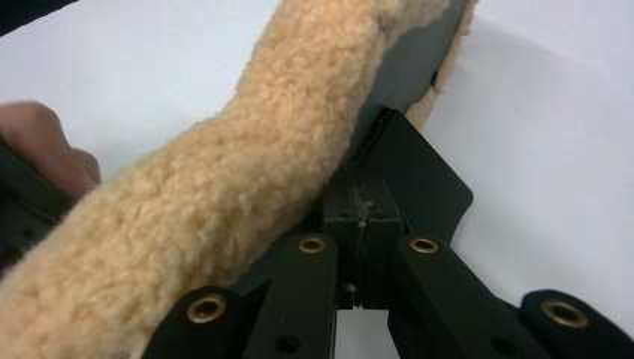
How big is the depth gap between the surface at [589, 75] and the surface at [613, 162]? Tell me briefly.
The gap is 3.3 cm.
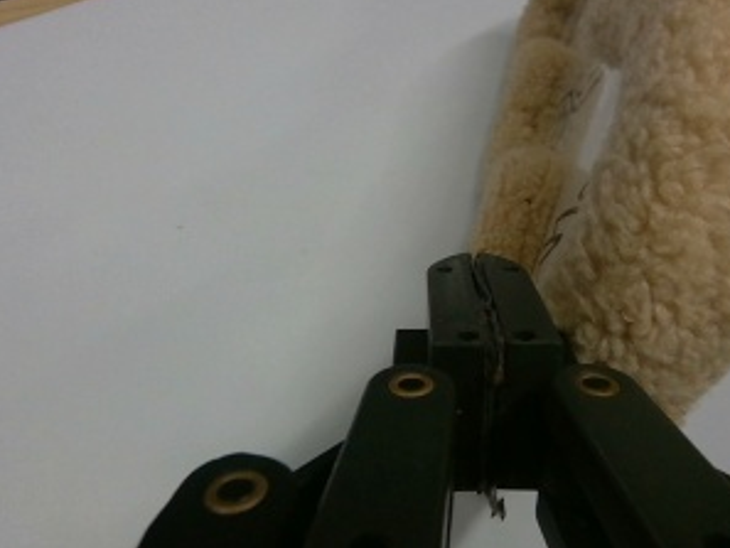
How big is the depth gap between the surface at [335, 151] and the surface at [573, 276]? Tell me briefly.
The gap is 15.7 cm.
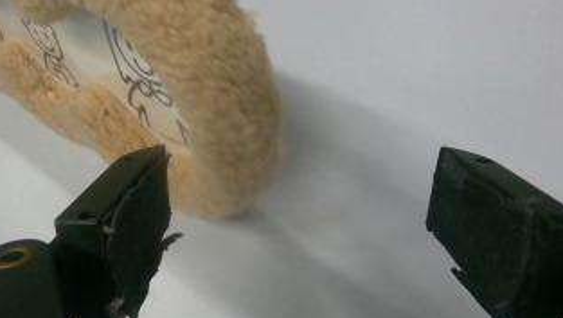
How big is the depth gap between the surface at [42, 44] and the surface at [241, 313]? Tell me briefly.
The gap is 3.6 cm.
